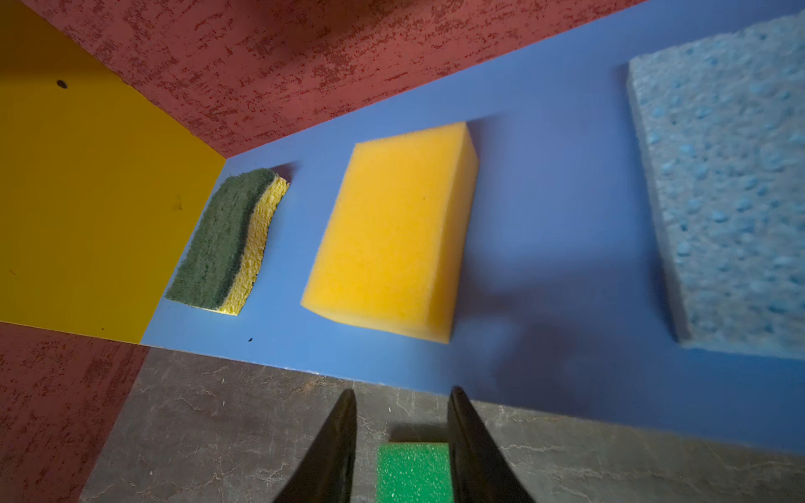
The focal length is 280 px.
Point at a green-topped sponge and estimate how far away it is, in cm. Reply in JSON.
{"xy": [216, 275], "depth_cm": 20.0}
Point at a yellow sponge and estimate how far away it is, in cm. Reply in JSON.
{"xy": [384, 275], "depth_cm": 12.4}
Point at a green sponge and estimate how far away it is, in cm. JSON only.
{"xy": [412, 465], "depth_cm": 22.5}
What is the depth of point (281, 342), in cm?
17.6
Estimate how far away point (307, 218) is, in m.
0.217
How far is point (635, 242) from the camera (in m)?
0.112
